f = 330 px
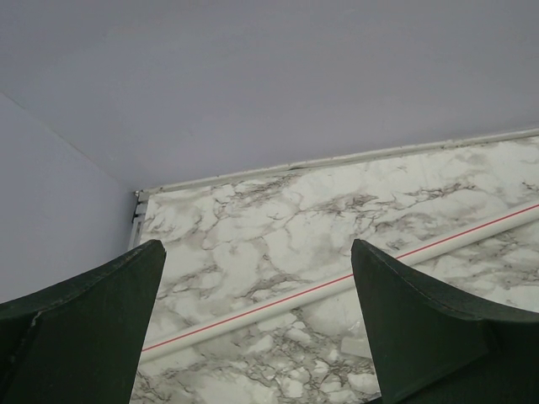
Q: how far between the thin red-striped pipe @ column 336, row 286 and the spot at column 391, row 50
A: Approximately 0.317 m.
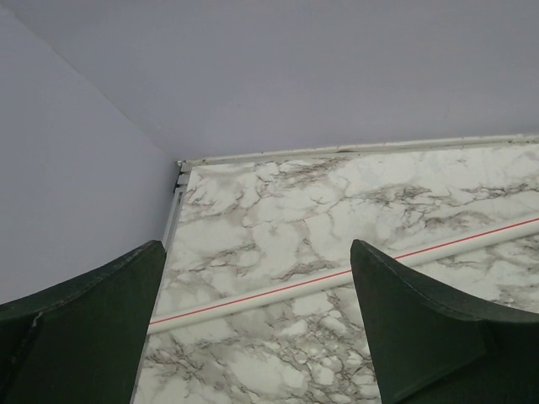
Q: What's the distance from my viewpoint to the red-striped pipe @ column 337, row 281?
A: Approximately 0.475 m.
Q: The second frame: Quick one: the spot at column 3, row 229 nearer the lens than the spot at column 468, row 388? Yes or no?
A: No.
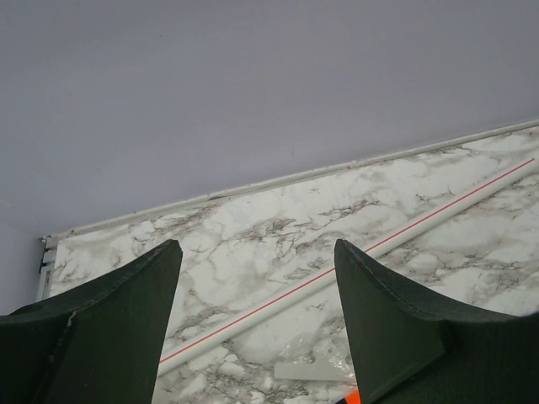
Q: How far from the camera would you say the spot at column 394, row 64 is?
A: Approximately 0.435 m.
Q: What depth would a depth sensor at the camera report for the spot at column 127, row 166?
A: Approximately 0.515 m.
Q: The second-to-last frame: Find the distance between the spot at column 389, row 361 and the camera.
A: Approximately 0.101 m.
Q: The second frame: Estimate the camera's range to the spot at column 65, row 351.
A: Approximately 0.078 m.
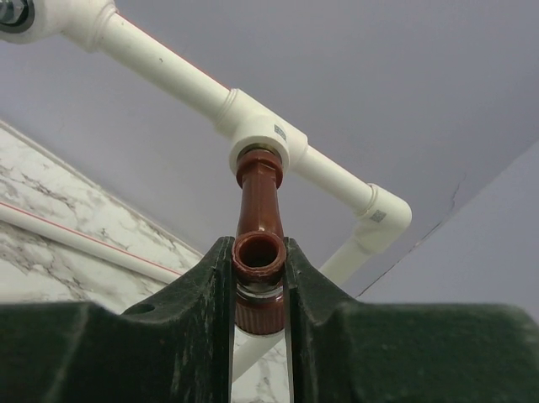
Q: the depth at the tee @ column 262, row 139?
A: Approximately 0.199 m.
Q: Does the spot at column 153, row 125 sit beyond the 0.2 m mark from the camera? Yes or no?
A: Yes.
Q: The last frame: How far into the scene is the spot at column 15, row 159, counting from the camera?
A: Approximately 0.575 m.
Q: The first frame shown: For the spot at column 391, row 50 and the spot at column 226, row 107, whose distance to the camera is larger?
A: The spot at column 226, row 107.
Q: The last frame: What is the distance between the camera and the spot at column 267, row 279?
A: Approximately 0.124 m.
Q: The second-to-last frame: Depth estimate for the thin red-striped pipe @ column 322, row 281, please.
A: Approximately 0.486 m.
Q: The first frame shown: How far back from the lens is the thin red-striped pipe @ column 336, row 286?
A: Approximately 0.467 m.
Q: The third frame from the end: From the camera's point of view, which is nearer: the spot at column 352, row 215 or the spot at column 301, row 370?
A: The spot at column 301, row 370.
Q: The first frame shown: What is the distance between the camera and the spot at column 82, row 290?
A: Approximately 0.089 m.
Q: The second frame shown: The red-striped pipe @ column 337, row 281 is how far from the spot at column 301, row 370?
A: Approximately 0.130 m.
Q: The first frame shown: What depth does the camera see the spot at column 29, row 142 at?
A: Approximately 0.495 m.
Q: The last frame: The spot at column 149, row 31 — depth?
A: Approximately 0.522 m.
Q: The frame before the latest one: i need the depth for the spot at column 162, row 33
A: Approximately 0.345 m.
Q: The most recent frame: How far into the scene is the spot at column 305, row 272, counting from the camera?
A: Approximately 0.100 m.
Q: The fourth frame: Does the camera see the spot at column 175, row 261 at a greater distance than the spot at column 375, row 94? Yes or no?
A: Yes.
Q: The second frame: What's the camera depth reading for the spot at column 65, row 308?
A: Approximately 0.078 m.
